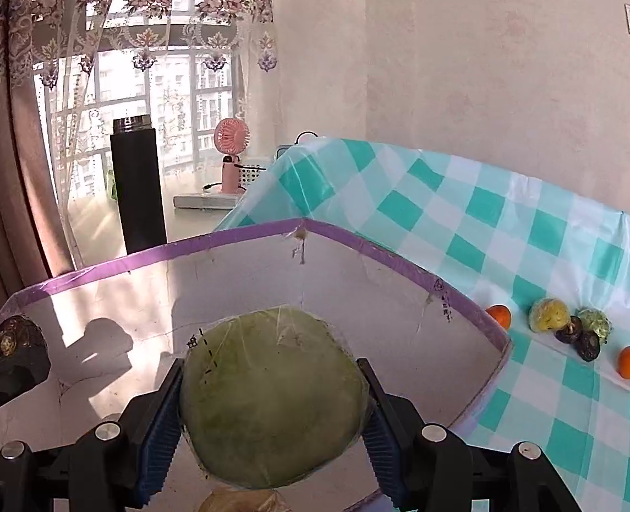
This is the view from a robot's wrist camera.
The point at (428, 218) has a depth from the camera of 19.3 inches.
In the real scene, the point at (244, 197) and the point at (422, 293) are separated by 8.8 inches, point to point.
In this image, the depth of the point at (55, 158) is roughly 26.3 inches.
In this photo, of the point at (251, 93) and the point at (422, 293), the more distant one is the point at (251, 93).
The estimated depth of the point at (244, 197) from the camera is 14.9 inches.
